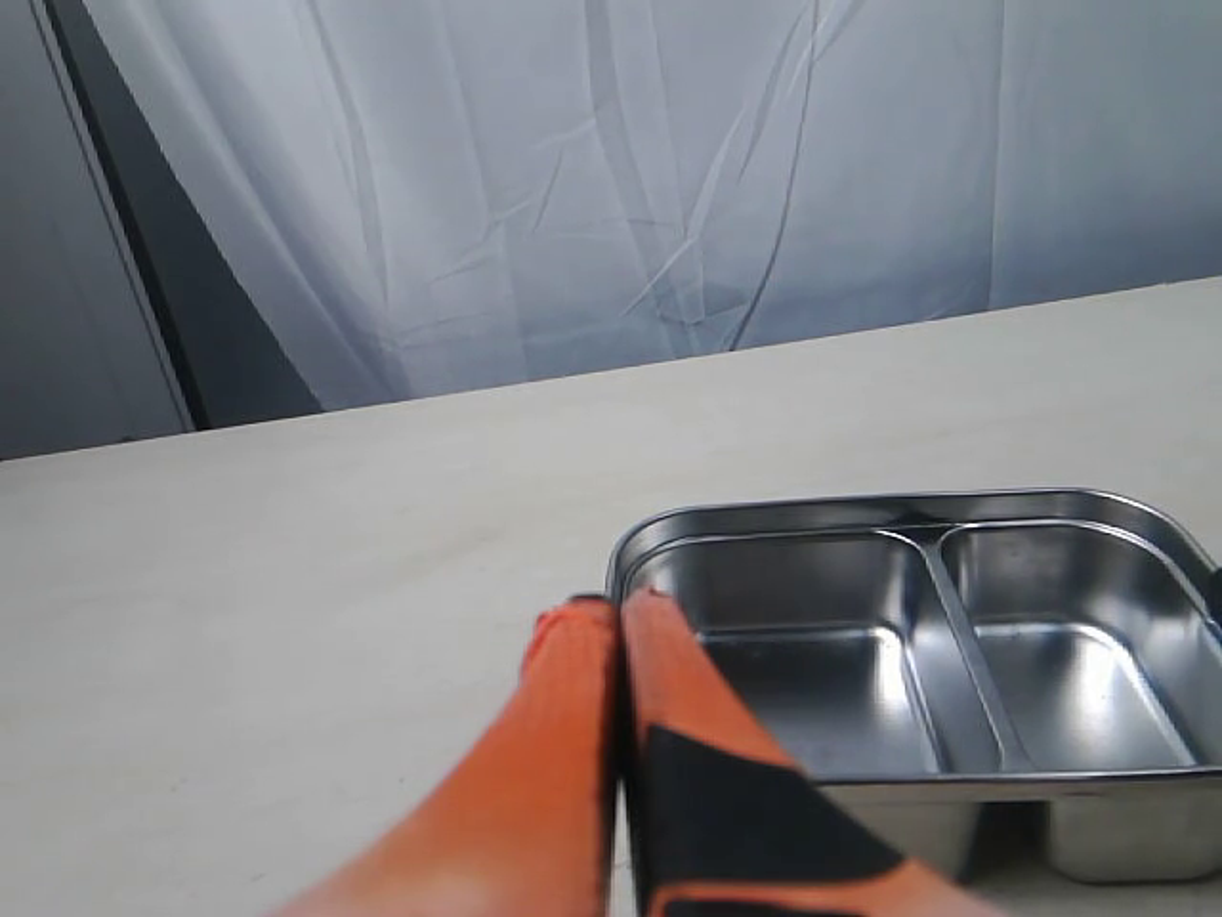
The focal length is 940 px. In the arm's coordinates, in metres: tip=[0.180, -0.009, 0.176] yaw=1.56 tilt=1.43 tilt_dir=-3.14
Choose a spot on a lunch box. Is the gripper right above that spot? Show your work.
Lunch box: pixel (1070, 507)
Where the gripper would land: below the picture
Offset right in the picture ≈ 0.179 m
Offset up in the picture ≈ 0.239 m
Picture right, in the arm's axes = (cos(yaw), sin(yaw)) = (cos(1.56), sin(1.56)) = (0.011, 1.000)
Picture up, in the arm's axes = (-sin(yaw), cos(yaw)) = (-1.000, 0.011)
Move = offset right × picture right + offset up × picture up = 0.179 × (0.011, 1.000) + 0.239 × (-1.000, 0.011) = (-0.237, 0.182) m
Goal = tip + move = (0.180, -0.009) + (-0.237, 0.182) = (-0.057, 0.173) m
Length of the move = √((-0.237)² + 0.182²) = 0.299 m
Lined up (within 0.02 m)? 0.299 ≥ 0.02, so no
